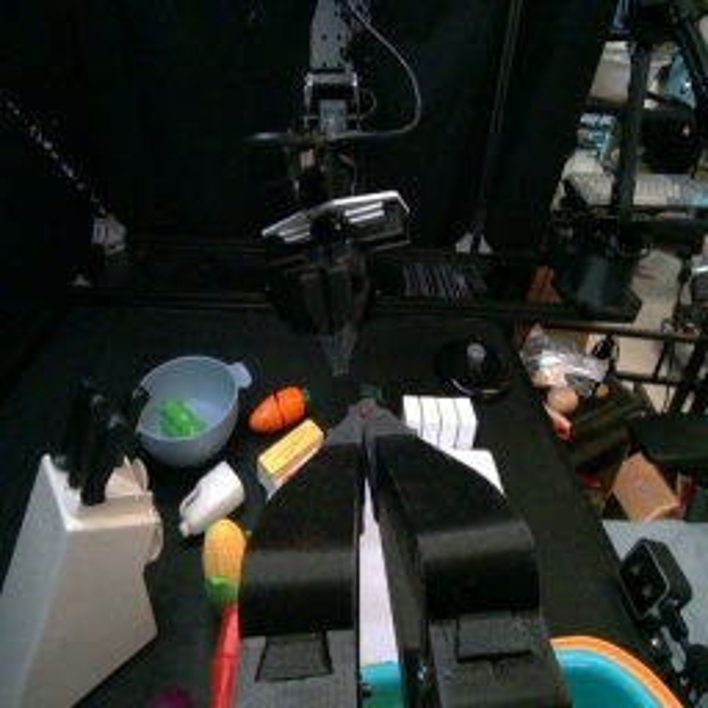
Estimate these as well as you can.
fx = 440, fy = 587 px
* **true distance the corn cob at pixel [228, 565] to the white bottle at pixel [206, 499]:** 8.7 cm.
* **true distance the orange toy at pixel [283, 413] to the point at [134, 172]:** 52.5 cm.
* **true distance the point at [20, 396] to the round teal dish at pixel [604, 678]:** 66.5 cm.
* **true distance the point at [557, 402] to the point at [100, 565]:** 81.3 cm.
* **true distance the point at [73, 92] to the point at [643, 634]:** 95.0 cm.
